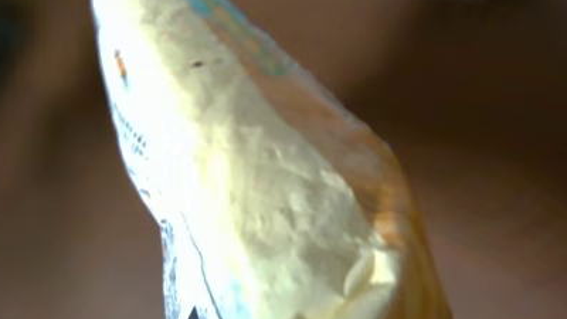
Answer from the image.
sensor-to-spot at column 10, row 57 distance: 0.475 metres
sensor-to-spot at column 0, row 187 distance: 0.426 metres
sensor-to-spot at column 416, row 190 distance: 0.265 metres
